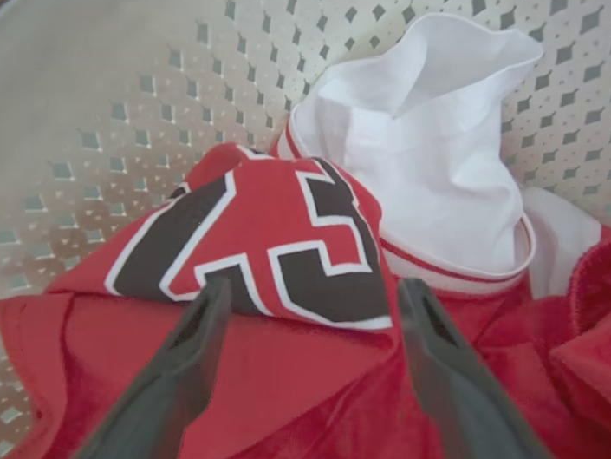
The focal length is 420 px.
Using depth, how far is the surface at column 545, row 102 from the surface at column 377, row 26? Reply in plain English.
roughly 78 mm

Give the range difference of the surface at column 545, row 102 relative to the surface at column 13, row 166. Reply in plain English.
The surface at column 545, row 102 sits 55 mm further back.

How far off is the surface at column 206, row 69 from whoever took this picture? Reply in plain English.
I'd say 164 mm.

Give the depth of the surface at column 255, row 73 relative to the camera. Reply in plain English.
I'd say 186 mm.

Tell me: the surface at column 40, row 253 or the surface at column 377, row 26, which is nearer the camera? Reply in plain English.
Going with the surface at column 40, row 253.

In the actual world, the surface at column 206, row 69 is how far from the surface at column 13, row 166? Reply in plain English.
Roughly 76 mm in a straight line.

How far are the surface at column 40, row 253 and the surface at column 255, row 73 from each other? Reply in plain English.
Looks like 111 mm.

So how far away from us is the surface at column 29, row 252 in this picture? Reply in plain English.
The surface at column 29, row 252 sits about 140 mm away.

